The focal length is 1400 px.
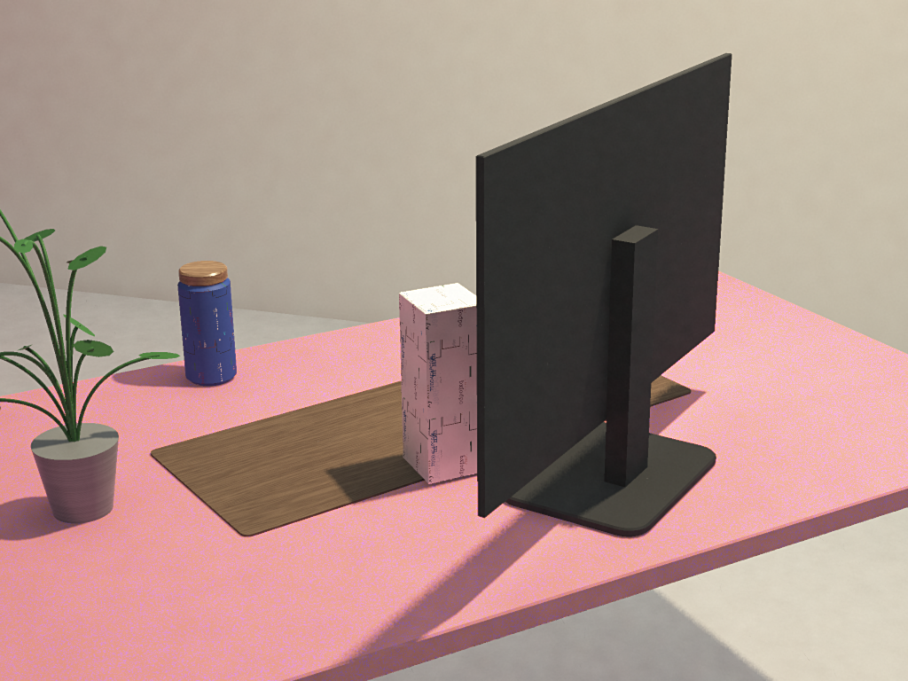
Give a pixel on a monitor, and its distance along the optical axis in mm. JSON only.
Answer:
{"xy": [598, 301], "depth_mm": 1395}

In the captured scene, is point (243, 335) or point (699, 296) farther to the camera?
point (243, 335)

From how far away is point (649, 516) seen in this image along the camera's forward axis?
141.9 centimetres

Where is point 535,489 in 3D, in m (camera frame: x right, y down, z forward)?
(0.086, 0.157, 1.476)

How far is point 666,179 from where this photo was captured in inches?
58.44

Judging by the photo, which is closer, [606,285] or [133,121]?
[606,285]

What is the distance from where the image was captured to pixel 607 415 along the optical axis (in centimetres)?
146.1

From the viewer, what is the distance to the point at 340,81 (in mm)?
4001

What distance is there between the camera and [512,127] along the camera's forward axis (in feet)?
12.755

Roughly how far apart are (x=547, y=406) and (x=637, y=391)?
153 millimetres

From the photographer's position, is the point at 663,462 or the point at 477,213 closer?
the point at 477,213

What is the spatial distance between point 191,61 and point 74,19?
1.313ft

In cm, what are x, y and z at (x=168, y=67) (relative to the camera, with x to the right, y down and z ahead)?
(-85.0, -81.0, 415.8)

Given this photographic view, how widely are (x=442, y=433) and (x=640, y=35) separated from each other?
242.8 centimetres

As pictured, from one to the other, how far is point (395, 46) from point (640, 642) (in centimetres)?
194.7

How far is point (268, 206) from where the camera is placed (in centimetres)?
421.8

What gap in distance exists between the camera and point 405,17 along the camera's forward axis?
387.2cm

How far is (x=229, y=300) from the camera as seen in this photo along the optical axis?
1.743 metres
